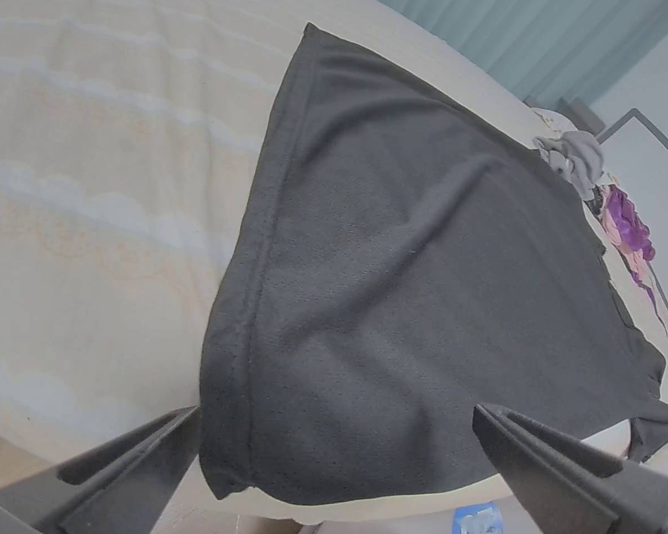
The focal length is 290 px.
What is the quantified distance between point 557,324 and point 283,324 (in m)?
0.242

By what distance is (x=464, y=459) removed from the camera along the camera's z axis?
0.392 ft

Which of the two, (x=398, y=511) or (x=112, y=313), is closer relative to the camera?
(x=112, y=313)

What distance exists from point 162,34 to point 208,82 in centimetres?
8.5

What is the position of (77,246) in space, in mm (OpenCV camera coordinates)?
(-100, -8, 92)

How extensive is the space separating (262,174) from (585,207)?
827 millimetres

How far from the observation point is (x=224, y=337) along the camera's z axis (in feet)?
0.321

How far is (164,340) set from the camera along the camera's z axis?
0.094 metres

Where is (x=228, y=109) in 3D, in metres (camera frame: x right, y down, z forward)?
(-0.067, -0.101, 0.167)

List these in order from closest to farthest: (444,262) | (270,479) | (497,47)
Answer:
1. (270,479)
2. (444,262)
3. (497,47)

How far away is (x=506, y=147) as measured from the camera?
1.214ft

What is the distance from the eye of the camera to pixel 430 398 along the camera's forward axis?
0.124 metres

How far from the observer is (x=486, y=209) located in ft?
0.796

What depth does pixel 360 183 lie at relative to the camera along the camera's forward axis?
174 mm

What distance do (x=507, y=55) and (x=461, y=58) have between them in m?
0.722

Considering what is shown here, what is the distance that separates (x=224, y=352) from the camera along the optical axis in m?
0.096

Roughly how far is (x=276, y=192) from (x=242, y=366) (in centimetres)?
8.5

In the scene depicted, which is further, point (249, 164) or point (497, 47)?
point (497, 47)

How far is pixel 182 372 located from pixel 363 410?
0.231 ft

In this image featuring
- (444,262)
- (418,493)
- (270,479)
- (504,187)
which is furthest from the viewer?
(504,187)

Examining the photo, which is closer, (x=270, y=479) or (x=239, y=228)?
(x=270, y=479)

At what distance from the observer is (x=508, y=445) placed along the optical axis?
6.7 cm

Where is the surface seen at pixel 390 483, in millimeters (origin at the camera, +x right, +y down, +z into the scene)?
(24, 92, 105)
